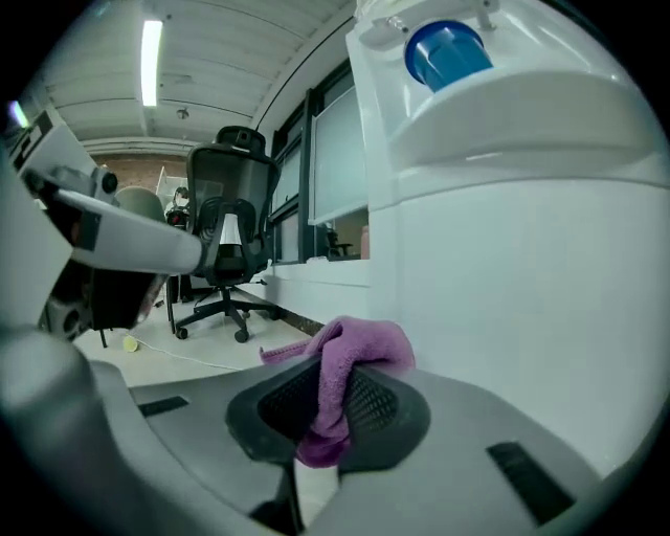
estimated depth of the surface at (x=254, y=344)	0.661 metres
the surface at (x=341, y=215) distance from lens	1.084 metres
depth to the surface at (x=430, y=245)	0.093 metres
3D distance between the surface at (x=341, y=215) and the surface at (x=364, y=292)	0.735 metres
the surface at (x=194, y=231) distance from lens	0.609 metres
